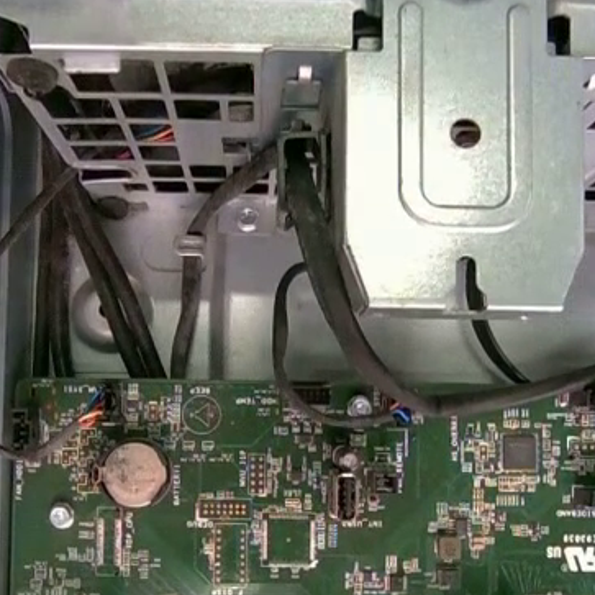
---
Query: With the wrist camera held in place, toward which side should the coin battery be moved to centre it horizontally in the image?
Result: right
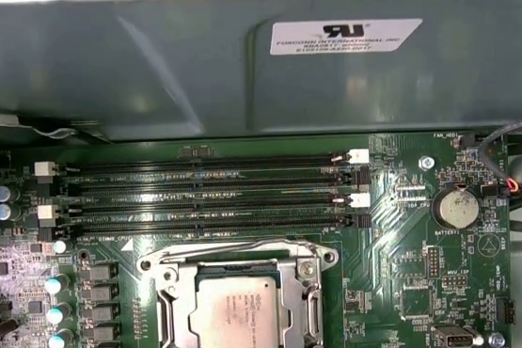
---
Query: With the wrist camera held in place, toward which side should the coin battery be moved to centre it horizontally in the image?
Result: left
